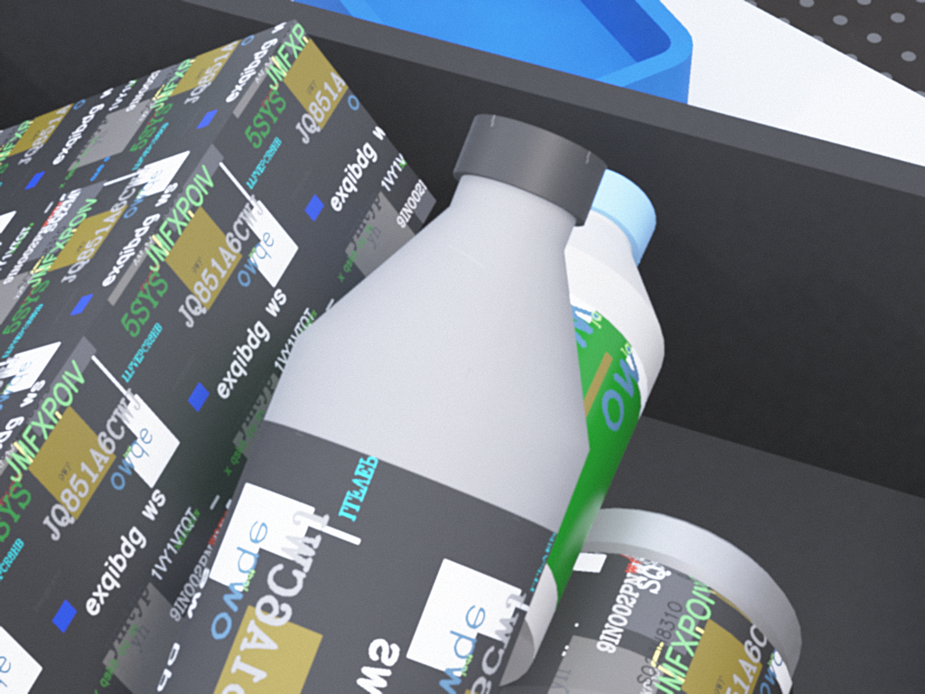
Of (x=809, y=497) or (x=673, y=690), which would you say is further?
(x=809, y=497)

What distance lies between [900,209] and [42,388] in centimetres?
23.0

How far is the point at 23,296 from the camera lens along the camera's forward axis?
0.60 metres

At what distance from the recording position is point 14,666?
0.52 m

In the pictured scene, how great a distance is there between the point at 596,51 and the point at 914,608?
248 millimetres

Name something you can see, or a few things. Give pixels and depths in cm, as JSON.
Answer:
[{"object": "bottle", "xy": [412, 454], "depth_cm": 47.9}]

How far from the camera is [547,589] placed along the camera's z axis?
0.56 meters

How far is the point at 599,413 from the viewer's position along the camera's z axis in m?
0.58

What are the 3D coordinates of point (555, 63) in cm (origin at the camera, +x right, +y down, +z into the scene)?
(3.2, -9.7, 83.7)

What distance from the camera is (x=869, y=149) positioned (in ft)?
2.67

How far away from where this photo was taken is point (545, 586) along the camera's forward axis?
0.56 metres

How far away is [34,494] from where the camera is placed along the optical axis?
0.54 metres

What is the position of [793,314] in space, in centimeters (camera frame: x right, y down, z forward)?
(9.2, -0.9, 67.7)

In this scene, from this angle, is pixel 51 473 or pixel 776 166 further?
pixel 776 166

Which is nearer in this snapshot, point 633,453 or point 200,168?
point 200,168

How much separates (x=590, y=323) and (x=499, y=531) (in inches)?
4.40

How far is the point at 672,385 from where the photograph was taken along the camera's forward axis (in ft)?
2.35

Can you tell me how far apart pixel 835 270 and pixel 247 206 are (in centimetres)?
16.4
